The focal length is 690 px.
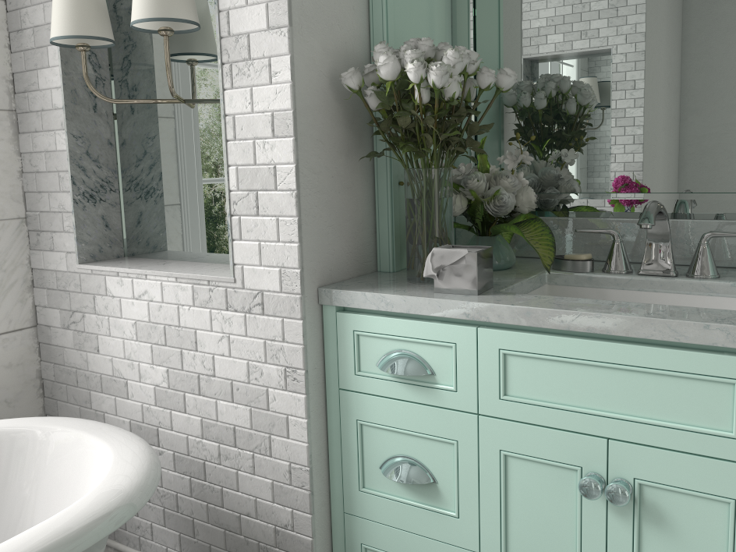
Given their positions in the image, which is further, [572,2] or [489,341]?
[572,2]

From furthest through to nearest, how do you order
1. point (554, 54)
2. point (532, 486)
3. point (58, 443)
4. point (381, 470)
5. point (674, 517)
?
1. point (554, 54)
2. point (58, 443)
3. point (381, 470)
4. point (532, 486)
5. point (674, 517)

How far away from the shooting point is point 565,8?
207 centimetres

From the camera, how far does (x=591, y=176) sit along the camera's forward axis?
6.93 feet

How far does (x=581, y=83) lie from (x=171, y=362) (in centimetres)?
151

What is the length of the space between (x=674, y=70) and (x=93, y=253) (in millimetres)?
1900

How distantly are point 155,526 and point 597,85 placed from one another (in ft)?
6.44

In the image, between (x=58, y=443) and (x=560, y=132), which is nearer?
(x=58, y=443)

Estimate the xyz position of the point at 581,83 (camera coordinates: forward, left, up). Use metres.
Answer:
(2.08, -0.65, 0.59)

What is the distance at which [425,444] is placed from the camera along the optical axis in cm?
174

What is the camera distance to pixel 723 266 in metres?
1.94

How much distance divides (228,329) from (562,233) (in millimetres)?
1069

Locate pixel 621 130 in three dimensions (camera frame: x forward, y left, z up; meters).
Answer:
(2.04, -0.76, 0.43)

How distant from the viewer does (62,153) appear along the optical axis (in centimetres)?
224

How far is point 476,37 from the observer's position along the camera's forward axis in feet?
7.35

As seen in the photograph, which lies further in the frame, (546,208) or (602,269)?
(546,208)

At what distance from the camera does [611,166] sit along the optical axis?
6.81 ft

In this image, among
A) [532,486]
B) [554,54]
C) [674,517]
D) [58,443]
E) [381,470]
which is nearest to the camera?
[674,517]

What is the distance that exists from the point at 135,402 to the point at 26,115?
1.03m

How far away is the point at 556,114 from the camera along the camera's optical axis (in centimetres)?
214

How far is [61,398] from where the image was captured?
96.6 inches

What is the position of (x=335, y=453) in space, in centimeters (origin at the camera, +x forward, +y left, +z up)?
(191, 9, -48)

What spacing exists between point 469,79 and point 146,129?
3.64 ft
